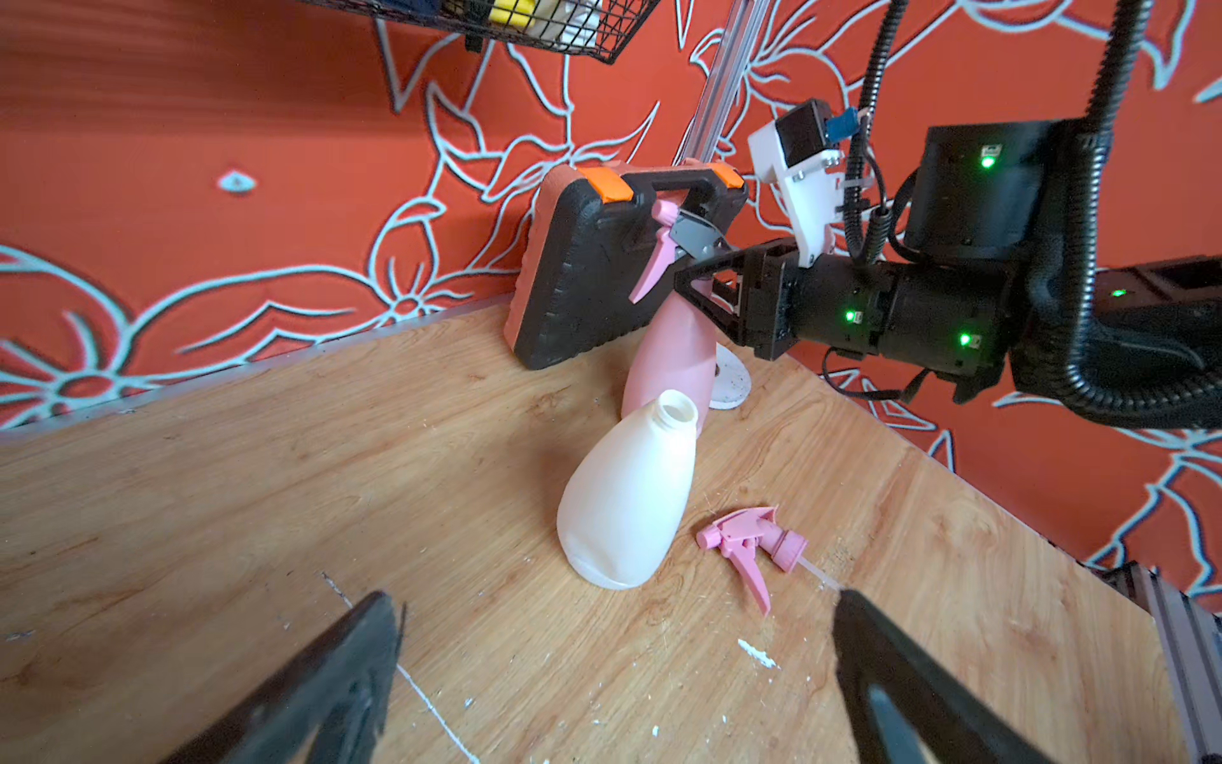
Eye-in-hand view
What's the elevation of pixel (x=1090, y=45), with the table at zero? Its height is 38.8 cm.
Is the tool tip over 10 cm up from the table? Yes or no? Yes
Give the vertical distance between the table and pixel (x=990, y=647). Its height is 0.0 cm.
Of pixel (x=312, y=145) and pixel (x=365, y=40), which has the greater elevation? It's pixel (x=365, y=40).
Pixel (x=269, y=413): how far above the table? Its height is 0.0 cm.
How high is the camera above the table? The camera is at 30.0 cm.
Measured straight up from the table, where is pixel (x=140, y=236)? It's 10.1 cm up.
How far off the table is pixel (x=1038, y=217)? It's 28.0 cm up.
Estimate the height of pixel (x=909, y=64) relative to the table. It's 33.2 cm up.
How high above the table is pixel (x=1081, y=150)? Its height is 30.6 cm.
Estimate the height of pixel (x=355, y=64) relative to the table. It's 20.8 cm up.
